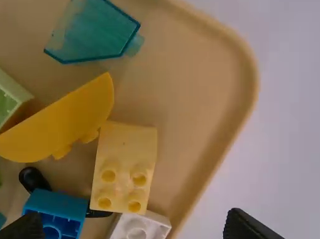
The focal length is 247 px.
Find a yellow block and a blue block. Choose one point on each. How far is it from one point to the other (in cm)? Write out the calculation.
Yellow block: pixel (125, 166), depth ≈ 13.4 cm
Blue block: pixel (56, 225), depth ≈ 13.1 cm
Offset across the image ≈ 4.8 cm
Depth offset = 13.4 - 13.1 = 0.3 cm
Distance = √(offset across the image² + depth offset²) = √(4.8² + 0.3²) = 4.8 cm
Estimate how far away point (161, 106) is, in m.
0.144
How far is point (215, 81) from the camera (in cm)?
13.9
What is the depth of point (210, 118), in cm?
14.6
